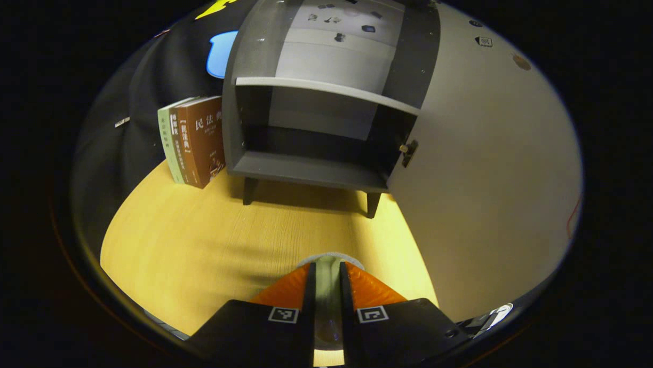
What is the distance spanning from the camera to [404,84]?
0.34 m

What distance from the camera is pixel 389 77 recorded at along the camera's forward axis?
1.402 ft

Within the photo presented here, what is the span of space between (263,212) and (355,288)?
34.7cm

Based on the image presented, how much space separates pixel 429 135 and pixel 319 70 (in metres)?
0.41

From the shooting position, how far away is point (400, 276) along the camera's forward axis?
12.14 inches

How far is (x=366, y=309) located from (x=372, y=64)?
2.063ft

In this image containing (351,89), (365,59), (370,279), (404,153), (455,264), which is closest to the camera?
(370,279)

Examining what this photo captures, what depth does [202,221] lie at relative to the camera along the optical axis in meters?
0.32

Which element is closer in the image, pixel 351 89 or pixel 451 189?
pixel 451 189

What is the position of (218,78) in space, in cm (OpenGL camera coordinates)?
(-42.2, 47.3, -44.3)

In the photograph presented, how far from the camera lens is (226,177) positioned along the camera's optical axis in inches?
18.40

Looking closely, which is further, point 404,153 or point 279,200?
point 279,200

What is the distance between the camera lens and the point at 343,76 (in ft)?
1.45

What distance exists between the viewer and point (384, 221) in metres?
0.45

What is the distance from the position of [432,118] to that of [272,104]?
48.3 centimetres

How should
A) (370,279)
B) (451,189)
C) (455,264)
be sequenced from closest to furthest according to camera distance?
1. (370,279)
2. (455,264)
3. (451,189)

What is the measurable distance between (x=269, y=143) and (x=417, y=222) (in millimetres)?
402

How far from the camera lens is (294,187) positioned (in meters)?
0.49

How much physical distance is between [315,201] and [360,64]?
1.673 ft

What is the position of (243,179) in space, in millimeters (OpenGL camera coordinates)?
(-255, 17, -478)

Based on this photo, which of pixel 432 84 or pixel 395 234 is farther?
pixel 395 234

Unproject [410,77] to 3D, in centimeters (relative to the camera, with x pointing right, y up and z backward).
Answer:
(21.0, 30.2, -30.8)

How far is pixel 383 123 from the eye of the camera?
451 millimetres
